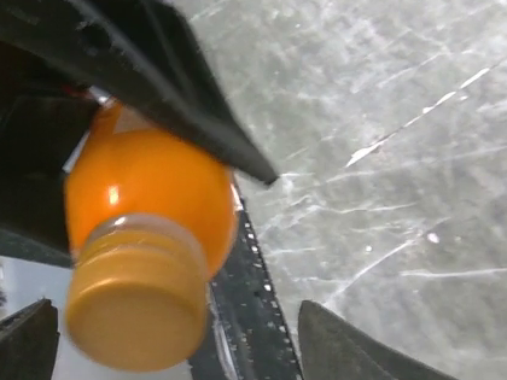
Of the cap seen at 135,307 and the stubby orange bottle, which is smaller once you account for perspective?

cap

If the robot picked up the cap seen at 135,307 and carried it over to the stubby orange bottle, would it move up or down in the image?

up

